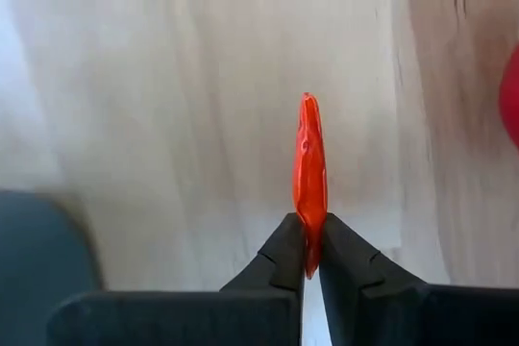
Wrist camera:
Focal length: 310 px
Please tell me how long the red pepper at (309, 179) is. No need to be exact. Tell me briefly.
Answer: Approximately 58 mm.
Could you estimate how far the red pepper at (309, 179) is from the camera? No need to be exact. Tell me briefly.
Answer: That's 101 mm.
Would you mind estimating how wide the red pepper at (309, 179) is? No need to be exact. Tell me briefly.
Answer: Something like 11 mm.
